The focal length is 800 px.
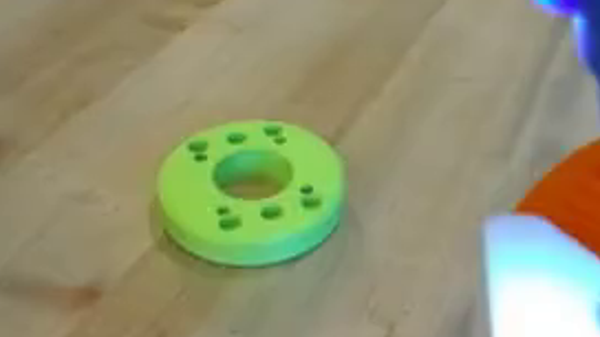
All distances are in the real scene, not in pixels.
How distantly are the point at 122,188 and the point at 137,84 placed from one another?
0.089 metres

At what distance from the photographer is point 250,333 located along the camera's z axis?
1.154 feet

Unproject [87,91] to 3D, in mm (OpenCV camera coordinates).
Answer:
(-118, -44, 484)

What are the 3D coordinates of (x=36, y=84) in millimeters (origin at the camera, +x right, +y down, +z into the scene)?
(-146, -48, 487)

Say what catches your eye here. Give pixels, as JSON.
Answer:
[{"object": "bright green ring disc", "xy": [254, 190]}]

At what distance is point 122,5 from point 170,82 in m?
0.096

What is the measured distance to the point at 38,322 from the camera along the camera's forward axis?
36.0 cm

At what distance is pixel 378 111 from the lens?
47.0cm

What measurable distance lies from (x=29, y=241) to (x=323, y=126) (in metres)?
0.158

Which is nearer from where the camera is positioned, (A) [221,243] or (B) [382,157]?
(A) [221,243]

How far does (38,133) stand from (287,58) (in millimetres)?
148

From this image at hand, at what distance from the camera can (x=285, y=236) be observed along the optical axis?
371 millimetres

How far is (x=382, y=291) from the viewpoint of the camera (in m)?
0.367

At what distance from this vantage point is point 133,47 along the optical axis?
519 mm

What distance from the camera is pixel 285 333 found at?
0.351 metres

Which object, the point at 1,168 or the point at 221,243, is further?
the point at 1,168

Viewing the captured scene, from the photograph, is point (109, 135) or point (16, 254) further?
point (109, 135)

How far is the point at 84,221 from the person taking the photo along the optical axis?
1.325 feet
